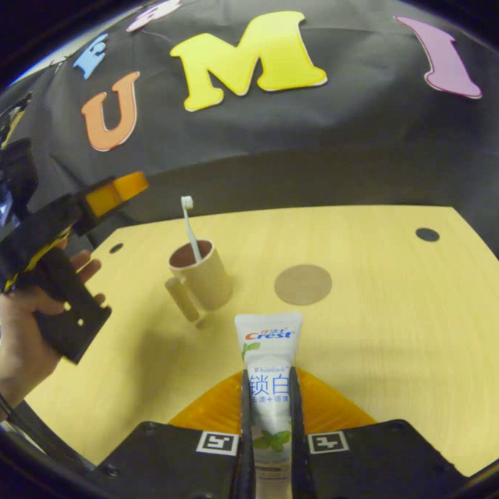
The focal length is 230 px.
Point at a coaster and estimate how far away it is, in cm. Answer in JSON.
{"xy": [303, 282], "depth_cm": 36.9}
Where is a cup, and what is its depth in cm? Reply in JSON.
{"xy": [199, 282], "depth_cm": 31.3}
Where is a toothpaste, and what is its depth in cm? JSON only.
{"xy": [267, 333], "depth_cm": 15.1}
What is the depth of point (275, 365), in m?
0.13
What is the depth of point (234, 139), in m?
0.46
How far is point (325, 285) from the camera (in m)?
0.36
